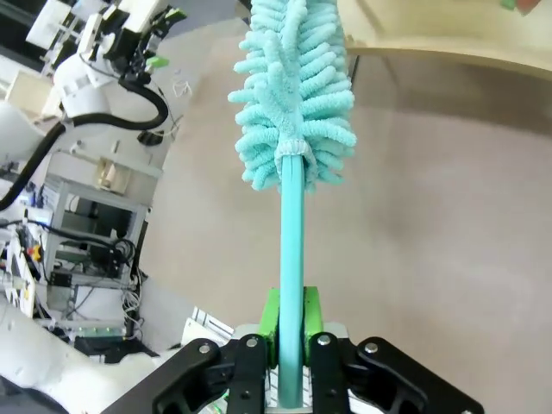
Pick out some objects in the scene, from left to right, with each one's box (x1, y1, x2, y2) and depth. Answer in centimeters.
- green object: [78, 328, 124, 338]; 173.3 cm
- green object: [147, 56, 169, 68]; 41.6 cm
- green object: [258, 288, 280, 369]; 11.5 cm
- green object: [304, 286, 323, 367]; 11.6 cm

